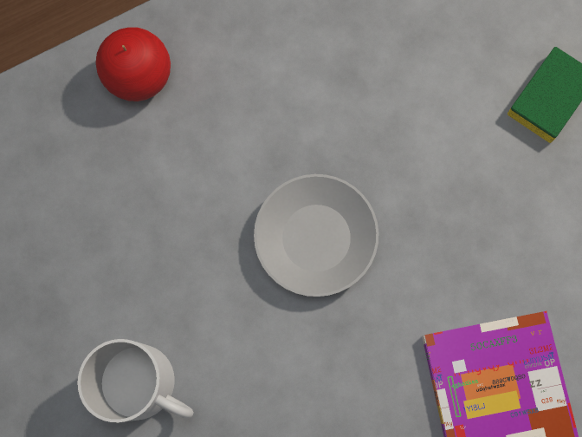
distance from camera to the mug at column 128, row 382:
877 millimetres.
distance from camera to the sponge at column 552, row 94:
910 millimetres.
point column 281, row 431 range from camera:
863 millimetres.
distance camera to point column 18, row 53:
1783 millimetres.
point column 120, row 0 vs the plate at column 316, row 235 farther:
Point column 120, row 0.
point column 552, row 183 range from camera:
912 millimetres.
measured depth of point column 516, row 122:
930 millimetres.
